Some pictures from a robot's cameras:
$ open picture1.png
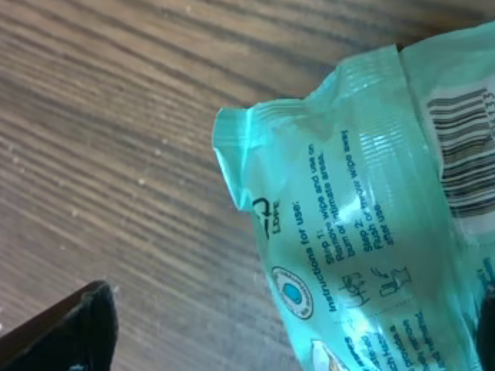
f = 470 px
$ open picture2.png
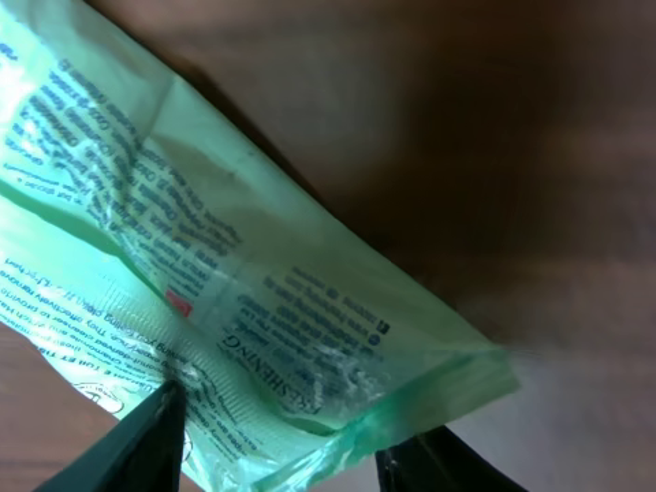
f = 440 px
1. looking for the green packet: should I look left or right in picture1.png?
right
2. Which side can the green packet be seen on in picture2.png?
left
